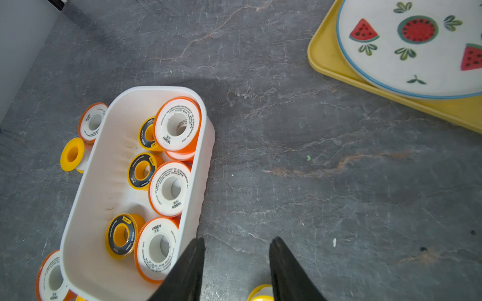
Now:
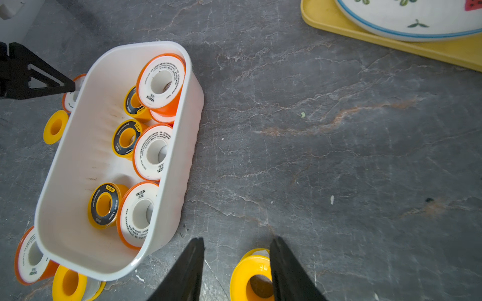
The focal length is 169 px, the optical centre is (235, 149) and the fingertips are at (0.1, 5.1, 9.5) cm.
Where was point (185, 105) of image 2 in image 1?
[201, 152]
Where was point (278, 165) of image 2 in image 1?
[284, 205]
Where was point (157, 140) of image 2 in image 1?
[171, 176]
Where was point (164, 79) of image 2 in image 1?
[178, 119]
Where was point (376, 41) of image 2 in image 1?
[378, 92]
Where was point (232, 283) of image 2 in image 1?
out of view
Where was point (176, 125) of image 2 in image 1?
[193, 169]
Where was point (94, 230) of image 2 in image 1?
[112, 259]
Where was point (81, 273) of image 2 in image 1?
out of view
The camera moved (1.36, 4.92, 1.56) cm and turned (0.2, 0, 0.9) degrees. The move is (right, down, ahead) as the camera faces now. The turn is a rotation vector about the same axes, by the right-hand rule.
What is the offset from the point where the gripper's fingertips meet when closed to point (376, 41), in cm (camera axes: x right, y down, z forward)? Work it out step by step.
Match in image 1: (378, 92)
Lens distortion: small
Without the rotation = (378, 92) rotated by (-0.2, 0, -0.9) degrees = (377, 90)
Disparity in y = 90 − 41 = 49 px
Pixels from centre = 90 − 149 = -59 px
Depth = (focal length × move down − pixels from centre × move ahead) / disparity = (169 × 4.92 − (-59) × 1.56) / 49 = (831.48 − (-92.04)) / 49 = 923.52 / 49 = 18.8 cm
Right of the camera ≈ 15.8 cm
Down from the camera ≈ -11.3 cm
From the fingertips = (right, down, depth) − fingertips = (15.8, -11.3, 18.8) − (0.1, 5.1, 9.5) = (15.7, -16.4, 9.3) cm
Between the fingers? no
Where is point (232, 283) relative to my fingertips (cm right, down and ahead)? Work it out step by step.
Match in image 1: out of view, so can't triangulate
Depth by eye ≈ 16.0 cm
Right of the camera ≈ -0.3 cm
Down from the camera ≈ 11.8 cm
From the fingertips = (right, down, depth) − fingertips = (-0.3, 11.8, 16.0) − (0.1, 5.1, 9.5) = (-0.4, 6.7, 6.5) cm
Between the fingers? no
